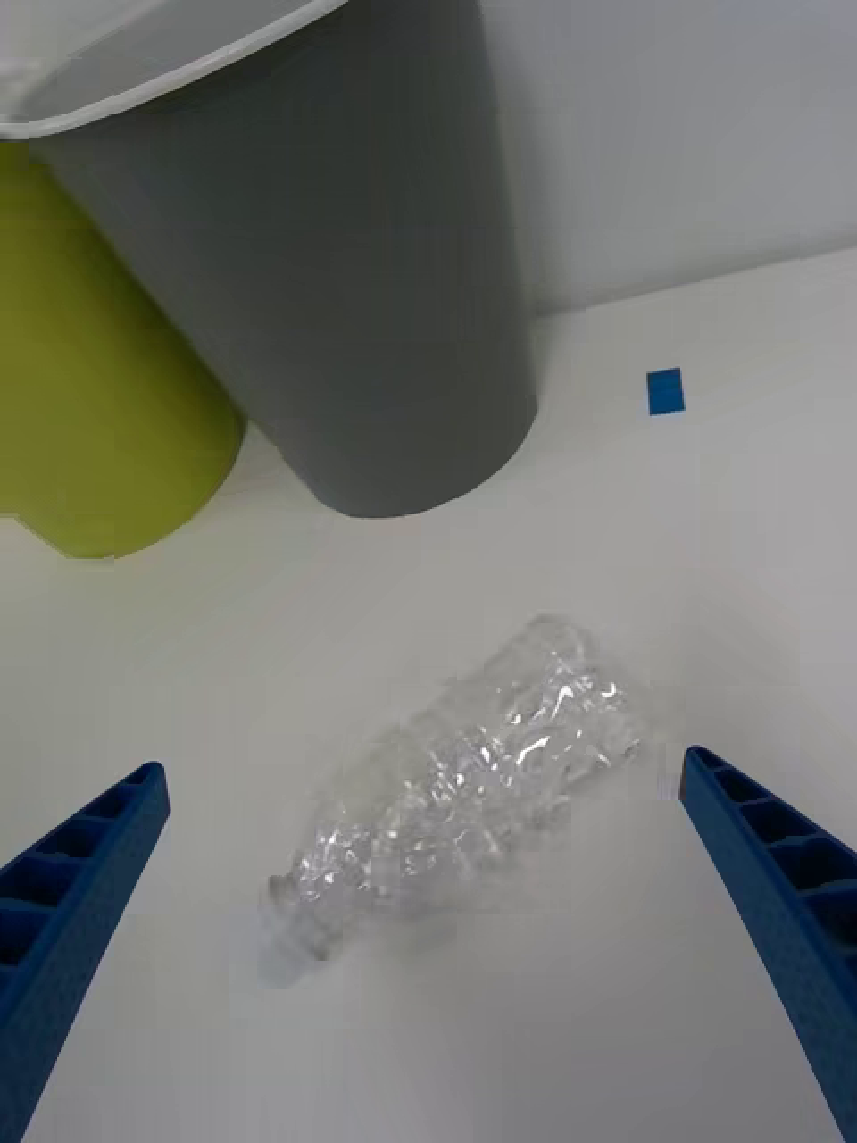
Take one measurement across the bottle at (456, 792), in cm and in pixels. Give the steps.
Physical size ≈ 16.6 cm
Edges: (271, 939), (609, 672)
Size in pixels = √((609 - 271)² + (939 - 672)²) = 431 px
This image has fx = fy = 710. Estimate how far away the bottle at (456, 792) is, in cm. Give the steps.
Distance from the camera = focal length × physical size / size in pixels = 710 × 16.6 / 431 = 27.3 cm
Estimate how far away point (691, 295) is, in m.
0.435
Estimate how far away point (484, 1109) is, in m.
0.219
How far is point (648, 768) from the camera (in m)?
0.268
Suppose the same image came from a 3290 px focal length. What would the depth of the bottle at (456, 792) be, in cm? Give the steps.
Distance from the camera = focal length × physical size / size in pixels = 3290 × 16.6 / 431 = 126.7 cm
